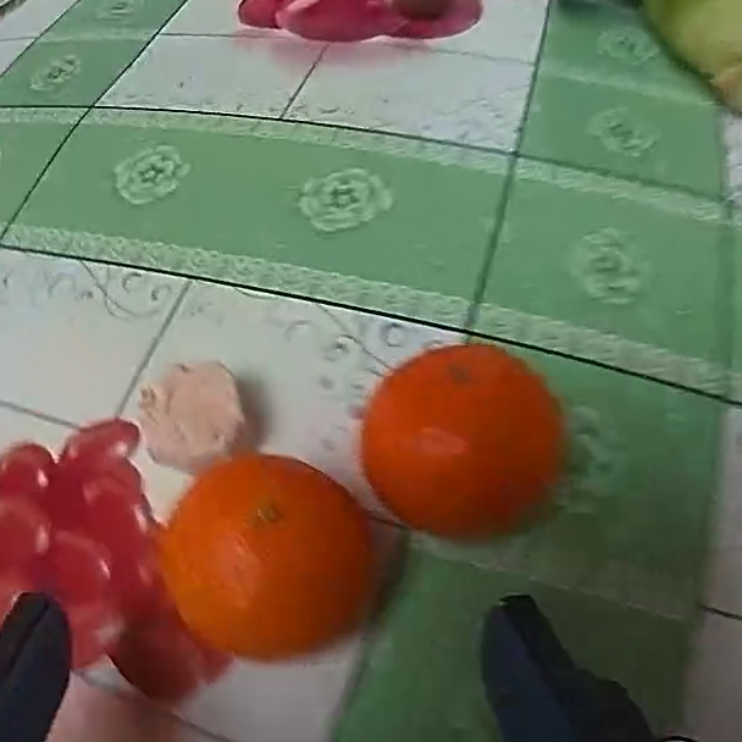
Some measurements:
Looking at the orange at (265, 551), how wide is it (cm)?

3.5 cm.

